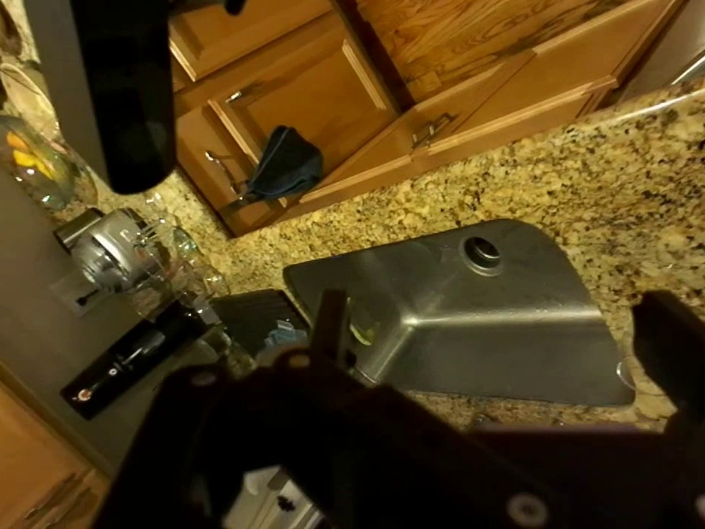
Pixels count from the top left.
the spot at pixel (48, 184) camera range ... 162 centimeters
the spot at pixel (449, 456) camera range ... 8 centimeters
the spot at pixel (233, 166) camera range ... 143 centimeters
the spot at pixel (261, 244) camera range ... 123 centimeters
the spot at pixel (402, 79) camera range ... 190 centimeters
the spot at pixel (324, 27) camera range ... 171 centimeters
